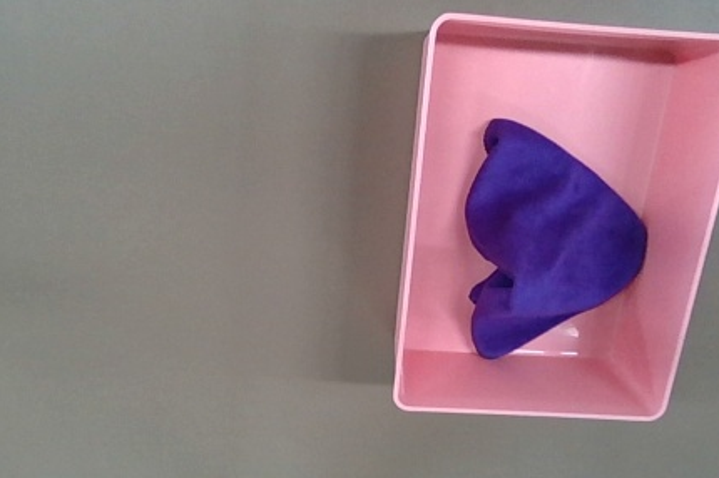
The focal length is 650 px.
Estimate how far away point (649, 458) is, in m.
0.70
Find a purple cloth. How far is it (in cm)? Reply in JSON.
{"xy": [560, 234], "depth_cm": 57.1}
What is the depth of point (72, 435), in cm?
67.7
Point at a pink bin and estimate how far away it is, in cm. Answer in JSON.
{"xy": [646, 104], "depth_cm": 57.1}
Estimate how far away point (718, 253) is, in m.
0.62
